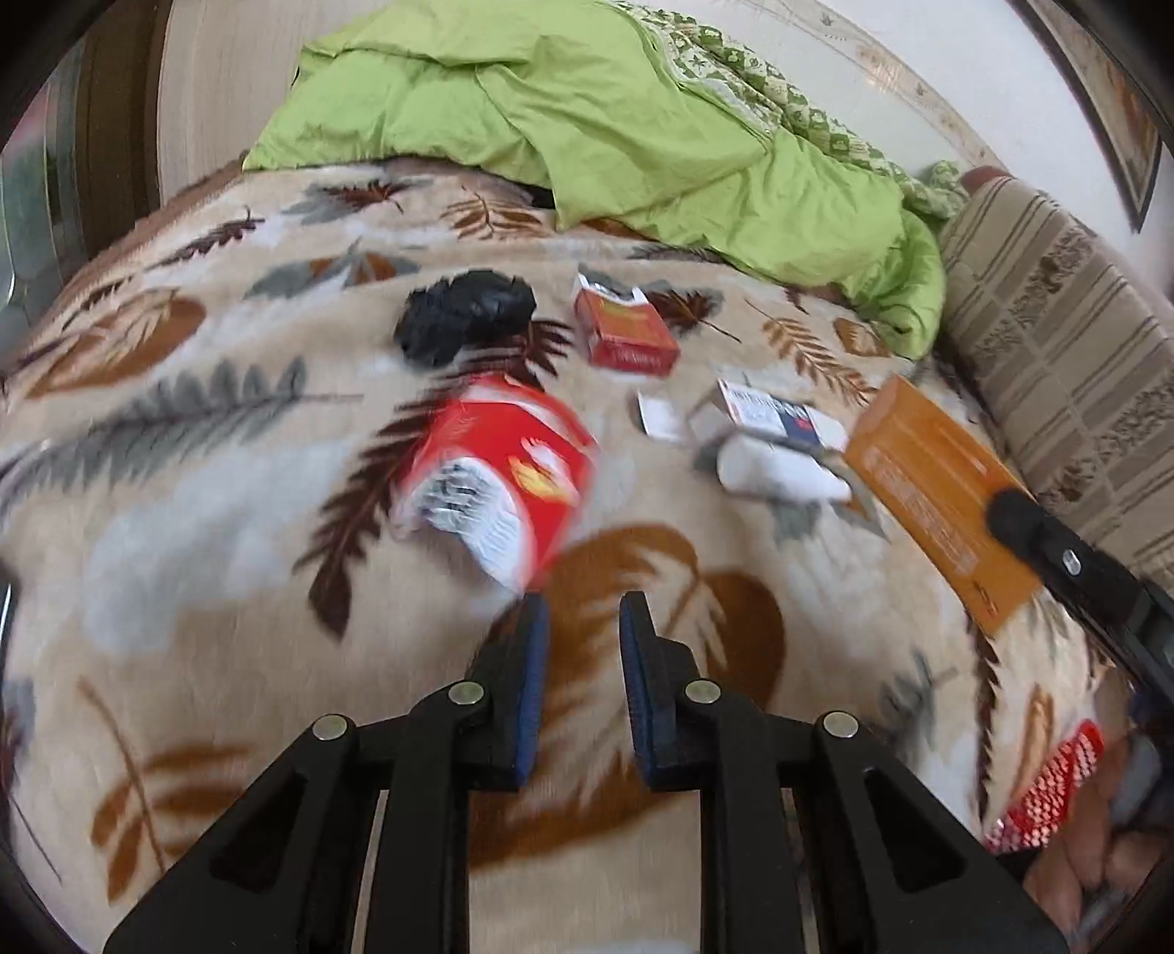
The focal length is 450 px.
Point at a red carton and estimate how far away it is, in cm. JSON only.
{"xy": [503, 468], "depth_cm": 16.2}
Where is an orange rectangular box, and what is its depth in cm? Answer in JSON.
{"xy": [919, 461], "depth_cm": 14.0}
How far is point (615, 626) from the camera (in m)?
0.17
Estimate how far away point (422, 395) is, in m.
0.21
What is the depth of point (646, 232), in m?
0.48
